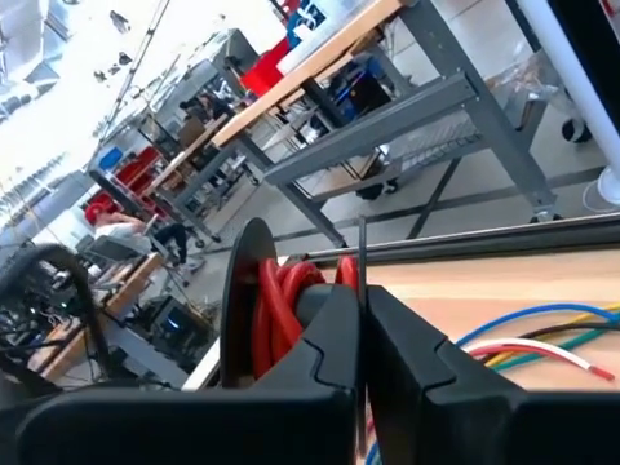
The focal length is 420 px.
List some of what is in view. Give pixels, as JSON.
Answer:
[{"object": "small black-and-red coil", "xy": [275, 286]}]

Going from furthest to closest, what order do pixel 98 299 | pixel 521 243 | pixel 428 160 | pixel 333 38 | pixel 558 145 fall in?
1. pixel 98 299
2. pixel 558 145
3. pixel 428 160
4. pixel 333 38
5. pixel 521 243

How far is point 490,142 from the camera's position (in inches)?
50.22

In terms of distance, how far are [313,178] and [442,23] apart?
1.249 m

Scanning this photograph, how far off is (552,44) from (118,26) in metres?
5.054

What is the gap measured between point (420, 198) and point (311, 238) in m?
0.996

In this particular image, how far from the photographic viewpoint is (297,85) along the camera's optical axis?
4.700 ft

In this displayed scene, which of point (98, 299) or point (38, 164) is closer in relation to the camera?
point (98, 299)

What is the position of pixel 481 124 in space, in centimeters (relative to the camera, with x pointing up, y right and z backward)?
(32.6, 51.8, -124.3)

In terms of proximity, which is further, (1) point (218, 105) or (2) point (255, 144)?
(1) point (218, 105)

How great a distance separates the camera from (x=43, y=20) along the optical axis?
440.3 cm

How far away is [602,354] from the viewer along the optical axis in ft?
0.937

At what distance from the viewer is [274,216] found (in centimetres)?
412.8

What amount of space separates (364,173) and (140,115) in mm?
4181

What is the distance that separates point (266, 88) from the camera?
5.275 ft

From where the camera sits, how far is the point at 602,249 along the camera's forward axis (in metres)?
0.342

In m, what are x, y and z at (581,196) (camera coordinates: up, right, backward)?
(0.128, 0.981, -1.466)

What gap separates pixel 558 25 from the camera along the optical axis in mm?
1105
